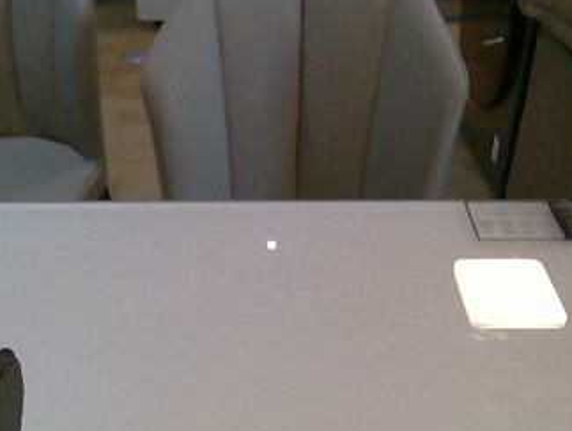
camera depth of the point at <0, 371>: 9.1 centimetres.
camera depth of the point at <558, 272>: 72.5 centimetres.
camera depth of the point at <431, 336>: 63.9 centimetres.
